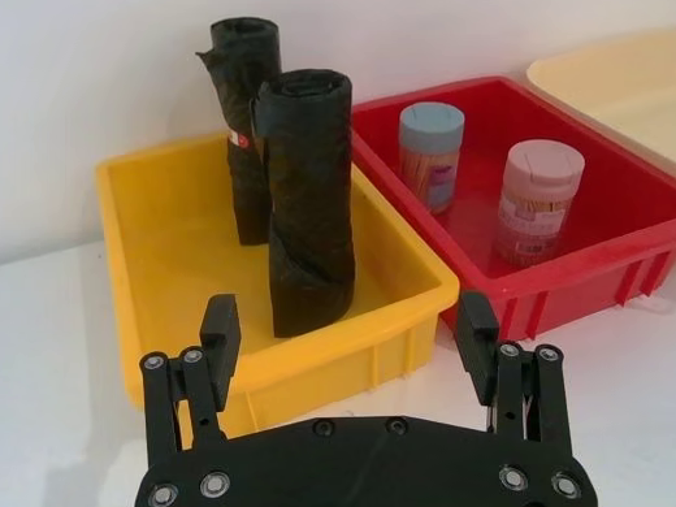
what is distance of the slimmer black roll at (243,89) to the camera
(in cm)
Approx. 34.2 cm.

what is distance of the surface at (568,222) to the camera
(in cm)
Approx. 42.0 cm.

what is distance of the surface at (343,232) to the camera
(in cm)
Approx. 31.6 cm.

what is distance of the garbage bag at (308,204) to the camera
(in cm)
Approx. 29.0 cm.

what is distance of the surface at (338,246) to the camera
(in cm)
Approx. 31.9 cm.

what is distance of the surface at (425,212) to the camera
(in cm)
Approx. 33.1 cm.

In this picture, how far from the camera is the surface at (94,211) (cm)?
Approx. 43.2 cm.

